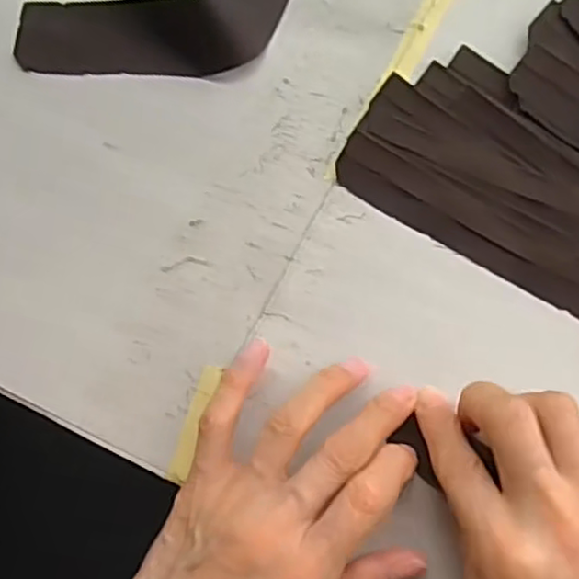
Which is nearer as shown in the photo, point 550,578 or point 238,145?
point 550,578

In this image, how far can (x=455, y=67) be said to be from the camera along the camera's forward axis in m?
0.347

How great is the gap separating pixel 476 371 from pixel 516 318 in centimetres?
3.2

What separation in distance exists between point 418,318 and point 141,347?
0.432ft

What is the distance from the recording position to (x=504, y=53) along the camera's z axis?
0.346m

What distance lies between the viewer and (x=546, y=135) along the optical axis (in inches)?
13.01

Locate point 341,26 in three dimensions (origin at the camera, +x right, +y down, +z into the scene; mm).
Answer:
(28, -139, 363)

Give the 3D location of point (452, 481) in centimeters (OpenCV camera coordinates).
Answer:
(6.4, 7.5, 25.3)

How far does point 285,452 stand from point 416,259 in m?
0.118

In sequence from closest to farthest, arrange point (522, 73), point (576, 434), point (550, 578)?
point (550, 578), point (576, 434), point (522, 73)

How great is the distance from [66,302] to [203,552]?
13.9 centimetres

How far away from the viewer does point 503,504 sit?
0.785 feet

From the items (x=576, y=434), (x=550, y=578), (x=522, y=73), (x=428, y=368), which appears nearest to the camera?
(x=550, y=578)

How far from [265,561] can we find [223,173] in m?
0.189

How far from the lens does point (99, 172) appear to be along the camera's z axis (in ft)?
1.146

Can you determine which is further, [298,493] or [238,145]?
[238,145]

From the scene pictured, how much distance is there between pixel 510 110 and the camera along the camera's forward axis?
337 millimetres

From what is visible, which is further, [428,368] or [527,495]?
[428,368]

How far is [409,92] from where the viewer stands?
34.3cm

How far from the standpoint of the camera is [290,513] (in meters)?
0.252

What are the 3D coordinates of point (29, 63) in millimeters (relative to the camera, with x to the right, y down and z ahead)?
(-135, -117, 367)

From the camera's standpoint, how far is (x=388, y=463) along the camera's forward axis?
0.260m

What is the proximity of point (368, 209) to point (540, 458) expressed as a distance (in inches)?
5.83
